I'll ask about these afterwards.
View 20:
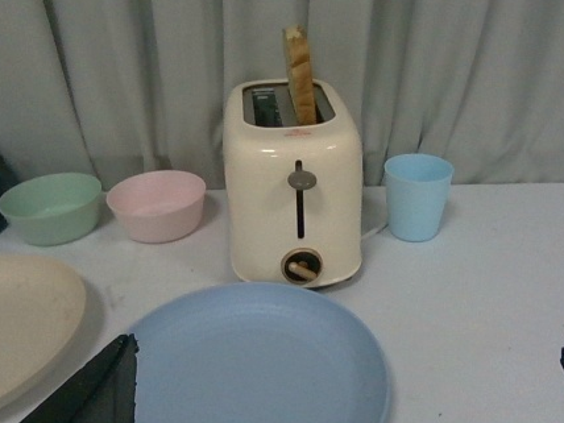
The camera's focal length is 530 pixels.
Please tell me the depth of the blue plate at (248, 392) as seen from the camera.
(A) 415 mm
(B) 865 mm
(A)
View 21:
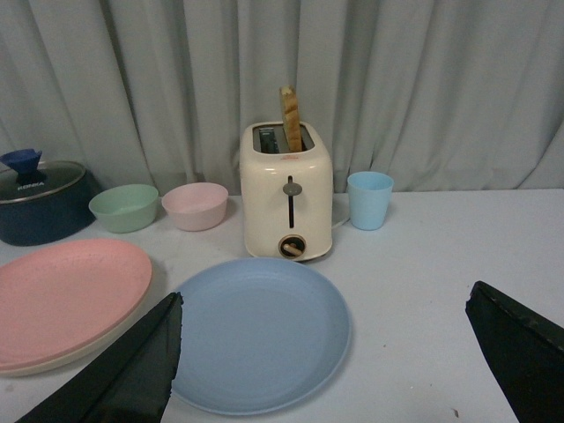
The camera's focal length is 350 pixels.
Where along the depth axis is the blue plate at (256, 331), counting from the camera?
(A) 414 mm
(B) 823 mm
(A)
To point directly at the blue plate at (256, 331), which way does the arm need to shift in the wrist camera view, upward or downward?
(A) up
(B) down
(B)
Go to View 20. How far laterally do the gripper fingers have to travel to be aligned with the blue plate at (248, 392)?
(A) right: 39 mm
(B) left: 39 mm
(B)
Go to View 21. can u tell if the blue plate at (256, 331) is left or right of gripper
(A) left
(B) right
(A)
